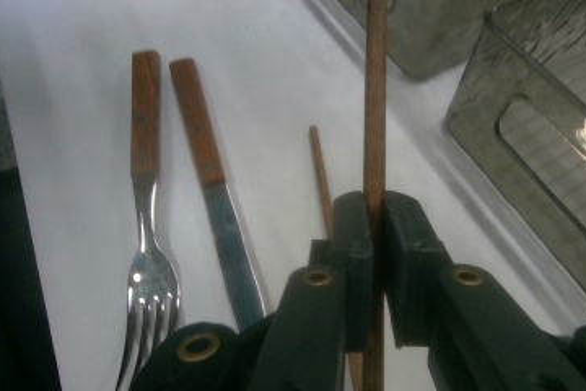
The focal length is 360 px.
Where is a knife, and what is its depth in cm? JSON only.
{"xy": [236, 272], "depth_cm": 17.6}
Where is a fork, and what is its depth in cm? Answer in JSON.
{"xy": [153, 281], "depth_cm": 17.4}
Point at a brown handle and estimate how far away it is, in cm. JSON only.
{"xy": [183, 67], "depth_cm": 22.8}
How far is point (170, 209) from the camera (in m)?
0.193
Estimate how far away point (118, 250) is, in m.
0.182
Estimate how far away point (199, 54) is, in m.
0.243
